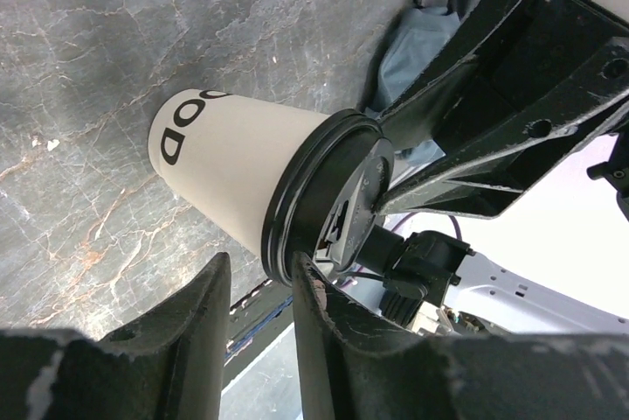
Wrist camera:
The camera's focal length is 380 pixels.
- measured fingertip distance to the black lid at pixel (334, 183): 4.2 cm
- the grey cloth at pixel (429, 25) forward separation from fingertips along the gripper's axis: 31.7 cm
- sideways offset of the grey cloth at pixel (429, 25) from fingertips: right by 17.6 cm
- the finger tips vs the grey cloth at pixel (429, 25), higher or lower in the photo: lower
